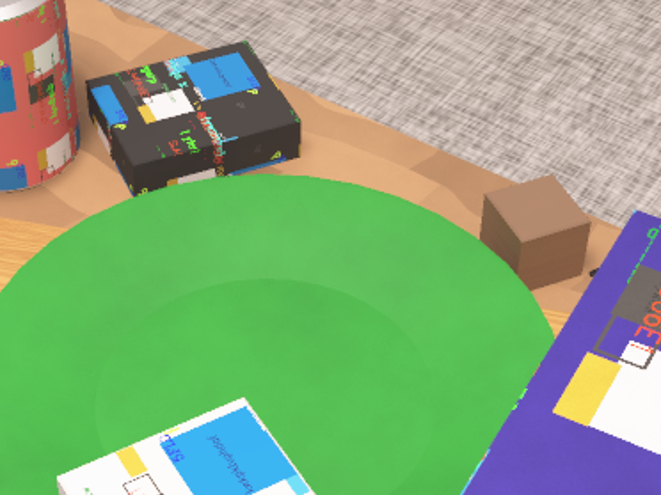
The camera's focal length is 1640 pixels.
Input: The spot at pixel (x=270, y=243) — depth?
a) 779 millimetres b) 500 millimetres
Output: a) 779 millimetres
Input: How much distance separates the camera from the box at pixel (x=194, y=117)?
a) 1544 millimetres b) 822 millimetres c) 438 millimetres
Output: b) 822 millimetres
Input: Between the spot at pixel (x=658, y=251) and the spot at pixel (x=103, y=123), which is at greater depth?
a) the spot at pixel (x=658, y=251) b) the spot at pixel (x=103, y=123)
Output: b) the spot at pixel (x=103, y=123)
